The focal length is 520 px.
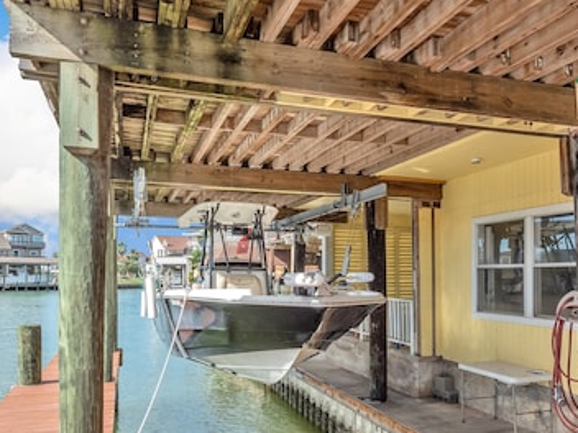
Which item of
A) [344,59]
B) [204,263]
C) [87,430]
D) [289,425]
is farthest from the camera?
[289,425]

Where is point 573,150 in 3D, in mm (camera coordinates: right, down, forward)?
(2214, -501, 4220)

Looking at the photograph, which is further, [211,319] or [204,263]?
[204,263]

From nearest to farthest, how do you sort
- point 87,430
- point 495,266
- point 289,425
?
1. point 87,430
2. point 495,266
3. point 289,425

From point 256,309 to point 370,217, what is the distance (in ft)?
10.5

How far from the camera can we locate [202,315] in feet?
15.3

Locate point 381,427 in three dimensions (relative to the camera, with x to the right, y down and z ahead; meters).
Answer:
(1.15, 2.63, 6.32)

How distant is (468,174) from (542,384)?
2.83 meters

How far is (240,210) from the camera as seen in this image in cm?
560

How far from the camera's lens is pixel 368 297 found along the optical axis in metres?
4.88

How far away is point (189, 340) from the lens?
4936mm

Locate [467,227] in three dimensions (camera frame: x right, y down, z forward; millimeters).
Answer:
(2424, 170, 7247)

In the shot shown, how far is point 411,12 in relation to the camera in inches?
116

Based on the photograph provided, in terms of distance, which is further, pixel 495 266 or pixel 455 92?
pixel 495 266

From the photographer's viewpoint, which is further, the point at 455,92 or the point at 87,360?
the point at 455,92

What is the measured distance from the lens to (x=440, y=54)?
341 cm

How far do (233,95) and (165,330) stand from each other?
3295mm

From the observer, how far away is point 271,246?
7.35 metres

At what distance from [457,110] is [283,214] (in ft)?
21.0

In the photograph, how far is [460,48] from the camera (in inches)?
128

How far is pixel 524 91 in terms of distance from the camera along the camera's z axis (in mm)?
3826

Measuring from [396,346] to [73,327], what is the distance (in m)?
6.57

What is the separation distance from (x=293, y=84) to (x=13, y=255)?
62.4 meters
